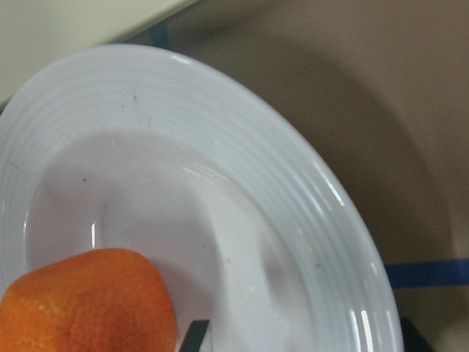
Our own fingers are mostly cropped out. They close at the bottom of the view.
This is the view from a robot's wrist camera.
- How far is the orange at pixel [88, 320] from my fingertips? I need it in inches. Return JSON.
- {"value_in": 3.2}
